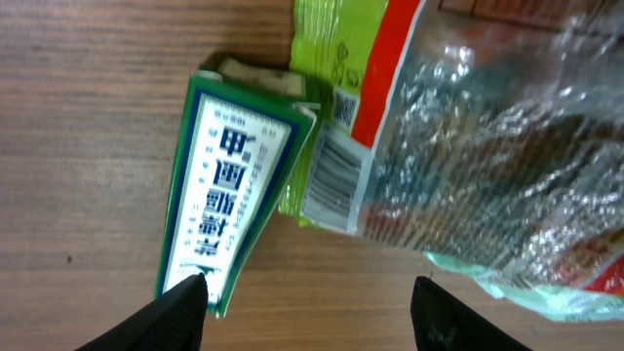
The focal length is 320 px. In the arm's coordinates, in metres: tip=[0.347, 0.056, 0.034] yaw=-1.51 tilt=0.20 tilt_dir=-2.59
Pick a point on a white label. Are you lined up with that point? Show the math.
White label: at (239, 137)
Going straight down, the gripper lands at: (301, 222)
Error right in the picture ≈ -0.016 m
Error up in the picture ≈ 0.043 m
Picture right, in the arm's axes = (cos(yaw), sin(yaw)) = (cos(-1.51), sin(-1.51)) = (0.061, -0.998)
Picture up, in the arm's axes = (-sin(yaw), cos(yaw)) = (0.998, 0.061)
Move = error right × picture right + error up × picture up = -0.016 × (0.061, -0.998) + 0.043 × (0.998, 0.061) = (0.042, 0.019) m
Target = tip + move = (0.347, 0.056) + (0.042, 0.019) = (0.389, 0.075) m
Length of the move = √(0.042² + 0.019²) = 0.046 m
Lined up (within 0.02 m)? 0.046 ≥ 0.02, so no
